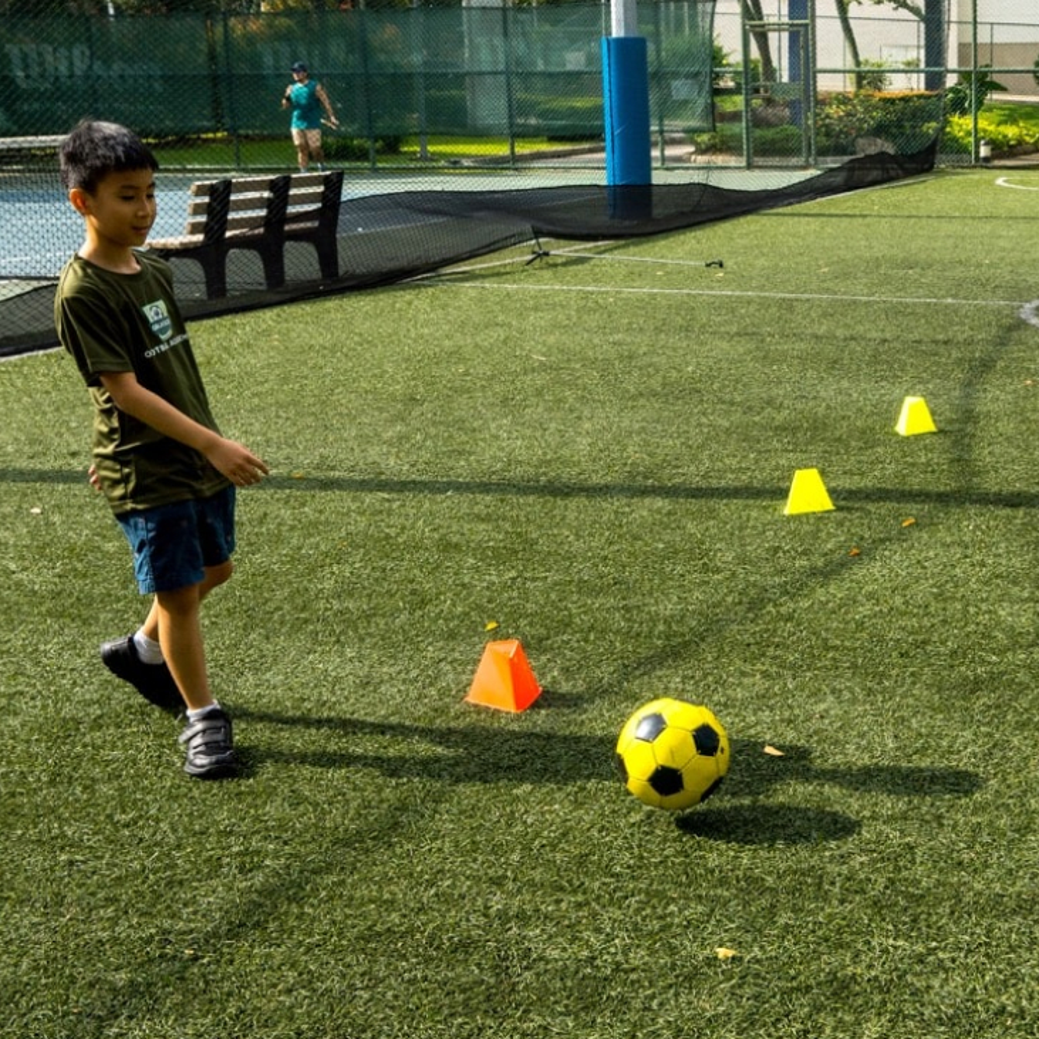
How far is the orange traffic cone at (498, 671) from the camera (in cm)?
479.3
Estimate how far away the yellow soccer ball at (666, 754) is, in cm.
405.1
